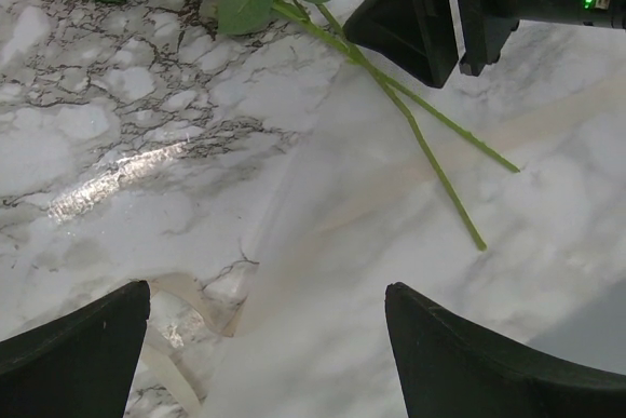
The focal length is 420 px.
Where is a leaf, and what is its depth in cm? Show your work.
Location: (245, 0)
Endpoints: (218, 4), (271, 4)
Apparent size = 271 − 218 = 53 px
True size ≈ 3.4 cm
Distance from the camera = focal length × true size / apparent size = 420 × 3.4 / 53 = 26.9 cm
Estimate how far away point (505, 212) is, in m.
0.38
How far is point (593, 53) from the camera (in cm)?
37.2
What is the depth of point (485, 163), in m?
0.36
